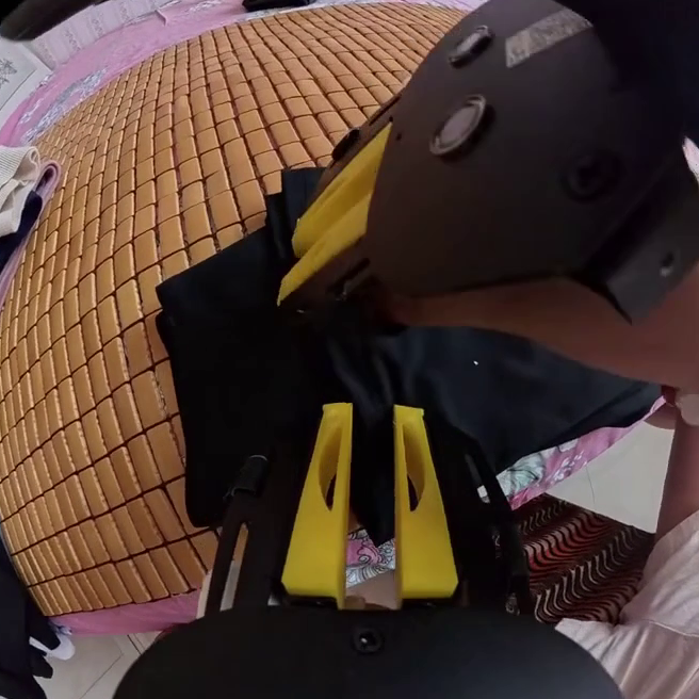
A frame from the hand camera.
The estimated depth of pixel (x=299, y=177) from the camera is 23 cm.
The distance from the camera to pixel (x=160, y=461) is 18 cm.
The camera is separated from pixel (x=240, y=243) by 21 cm.
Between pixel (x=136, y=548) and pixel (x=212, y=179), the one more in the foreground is pixel (x=136, y=548).
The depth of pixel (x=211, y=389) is 19 cm.
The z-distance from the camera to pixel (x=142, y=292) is 22 cm.
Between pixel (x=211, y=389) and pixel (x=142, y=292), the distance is 11 cm.
